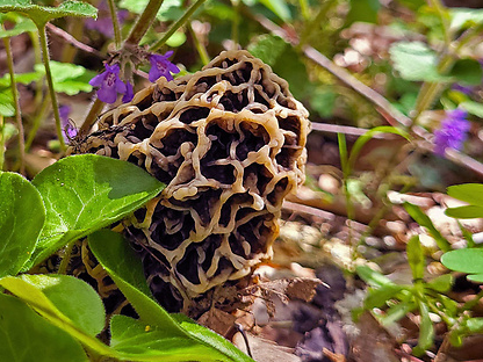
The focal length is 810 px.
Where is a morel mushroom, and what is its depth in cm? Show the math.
Position in the image: (209, 169)
Edges: (179, 302), (237, 51)
Span in pixels = √((237 − 179)² + (302 − 51)²) = 258 px
Real span ≈ 6.4 cm
Distance = focal length × real span ÷ span in pixels = 810 × 6.4 ÷ 258 = 20.1 cm
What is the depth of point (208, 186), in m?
0.194
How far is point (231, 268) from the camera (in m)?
0.201
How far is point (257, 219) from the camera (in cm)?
21.1
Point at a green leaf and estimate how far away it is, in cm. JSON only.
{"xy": [163, 320], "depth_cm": 16.9}
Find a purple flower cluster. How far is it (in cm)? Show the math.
Position in the image: (125, 88)
Edges: (96, 91), (173, 64)
Span in pixels = √((173 − 96)² + (91 − 64)²) = 82 px
Real span ≈ 2.2 cm
Distance = focal length × real span ÷ span in pixels = 810 × 2.2 ÷ 82 = 21.7 cm
